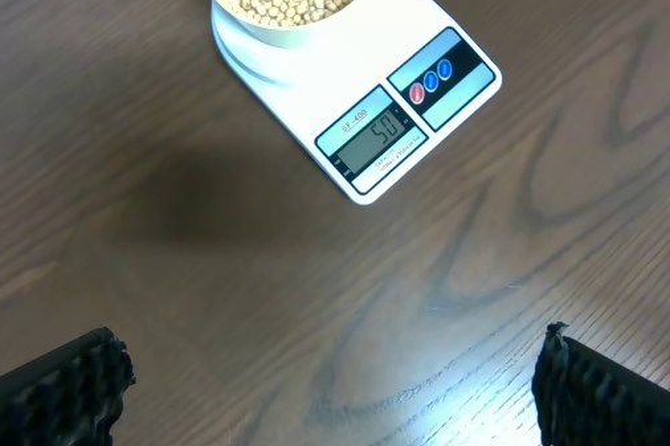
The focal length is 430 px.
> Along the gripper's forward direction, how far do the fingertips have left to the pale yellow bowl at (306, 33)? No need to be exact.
23 cm.
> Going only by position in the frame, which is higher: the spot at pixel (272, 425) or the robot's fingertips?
The robot's fingertips.
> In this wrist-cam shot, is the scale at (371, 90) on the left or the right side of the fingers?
Right.
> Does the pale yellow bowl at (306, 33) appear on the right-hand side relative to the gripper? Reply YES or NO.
NO.
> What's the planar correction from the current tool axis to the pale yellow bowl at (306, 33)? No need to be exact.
Left 2 cm, up 5 cm.
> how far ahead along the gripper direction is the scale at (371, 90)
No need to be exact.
26 cm.
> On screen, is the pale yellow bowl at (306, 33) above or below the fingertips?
Above.
